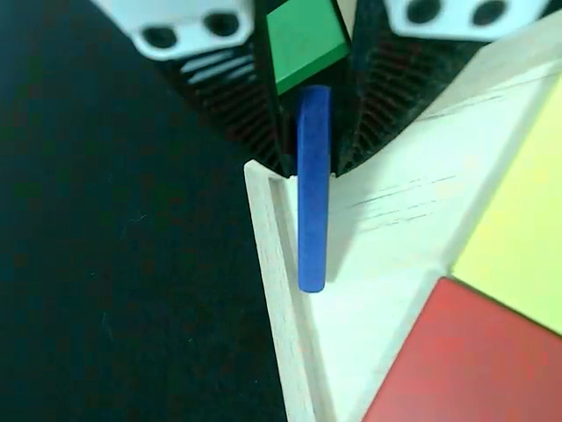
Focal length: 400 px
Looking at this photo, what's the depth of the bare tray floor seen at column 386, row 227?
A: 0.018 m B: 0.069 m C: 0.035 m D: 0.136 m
D
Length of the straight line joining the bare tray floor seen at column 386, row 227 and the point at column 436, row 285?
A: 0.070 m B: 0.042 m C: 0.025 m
C
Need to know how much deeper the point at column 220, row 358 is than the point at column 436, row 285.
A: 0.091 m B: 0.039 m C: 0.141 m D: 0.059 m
B
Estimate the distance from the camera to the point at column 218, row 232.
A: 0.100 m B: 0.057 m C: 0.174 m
C
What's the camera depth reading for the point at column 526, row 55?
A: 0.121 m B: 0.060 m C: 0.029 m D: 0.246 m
A
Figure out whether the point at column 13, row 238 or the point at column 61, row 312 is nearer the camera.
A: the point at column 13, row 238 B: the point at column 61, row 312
B
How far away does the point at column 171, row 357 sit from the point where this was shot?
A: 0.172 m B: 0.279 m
A
